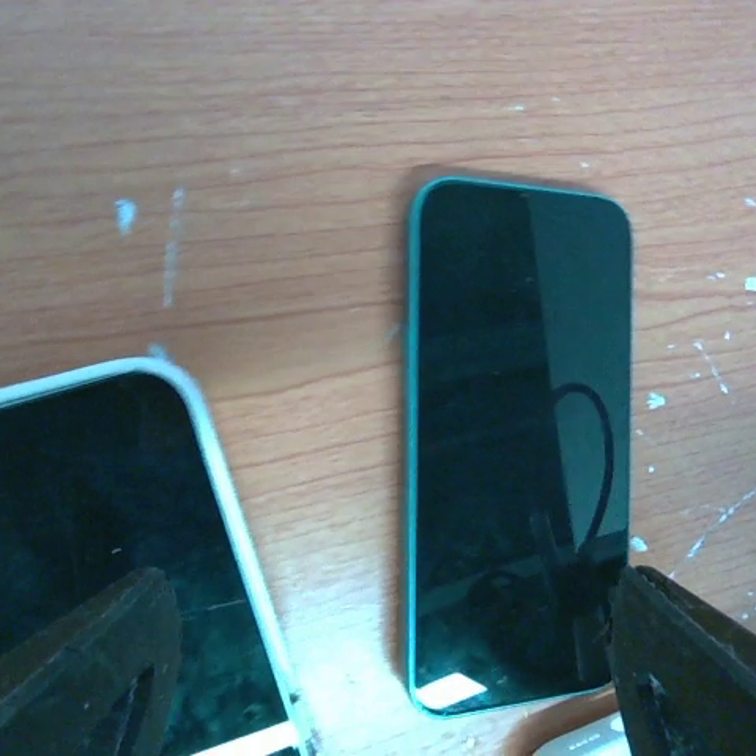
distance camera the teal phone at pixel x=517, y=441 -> Around 17.3 cm.
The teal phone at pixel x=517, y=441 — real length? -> That's around 14.8 cm.
